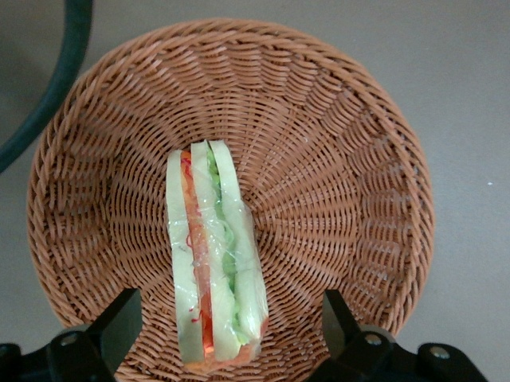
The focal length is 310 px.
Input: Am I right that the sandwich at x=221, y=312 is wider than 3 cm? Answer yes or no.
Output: Yes.
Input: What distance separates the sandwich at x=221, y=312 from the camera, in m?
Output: Roughly 0.161 m.
